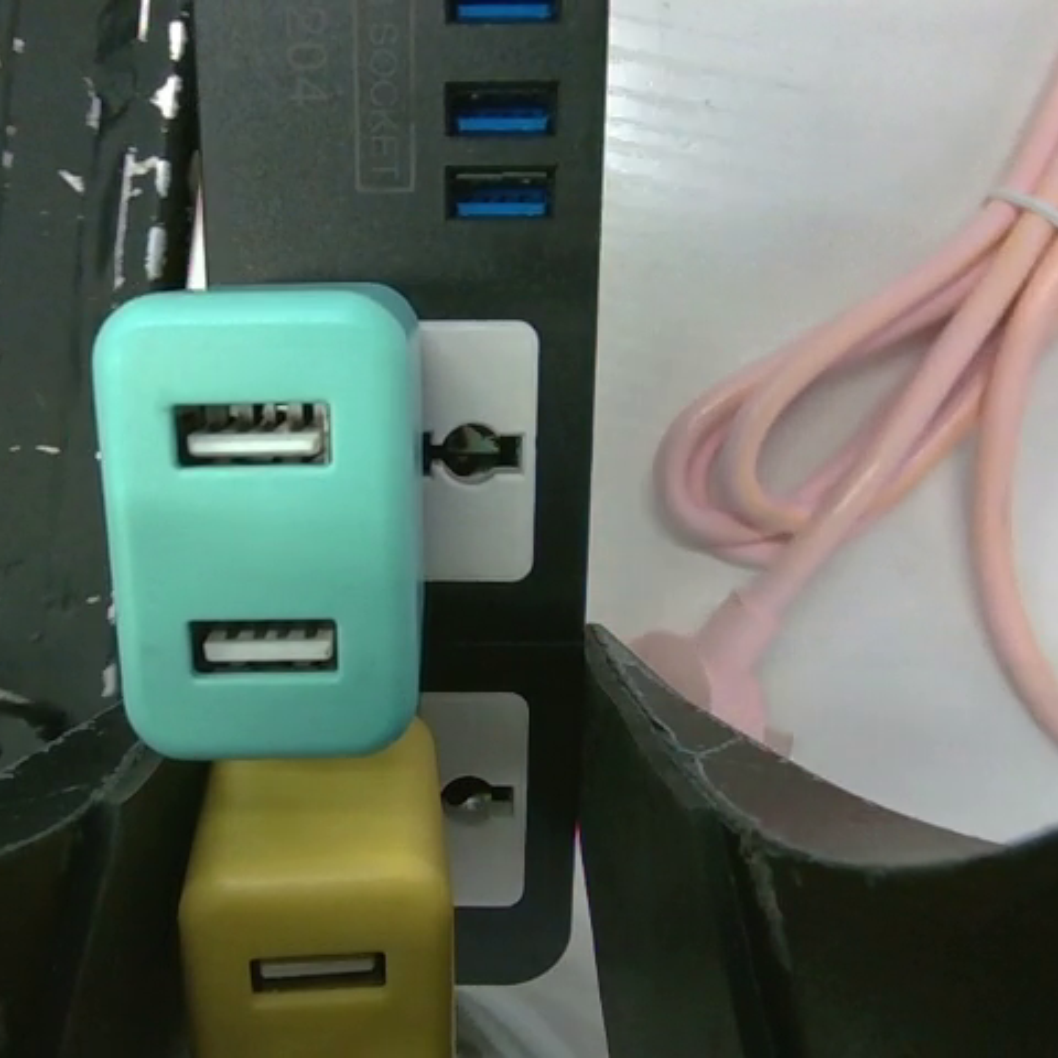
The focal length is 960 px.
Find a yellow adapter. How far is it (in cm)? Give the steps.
Pixel: (316, 913)
Endpoints: (184, 889), (448, 889)
Size in pixels = 448 - 184 = 264 px
True size ≈ 2.5 cm
Depth = focal length · true size / size in pixels = 960 · 2.5 / 264 = 9.1 cm
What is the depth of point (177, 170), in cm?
21.4
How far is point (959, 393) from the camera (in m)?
0.188
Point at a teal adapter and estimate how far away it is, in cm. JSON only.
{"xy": [256, 380], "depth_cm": 8.0}
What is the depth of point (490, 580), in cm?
12.7
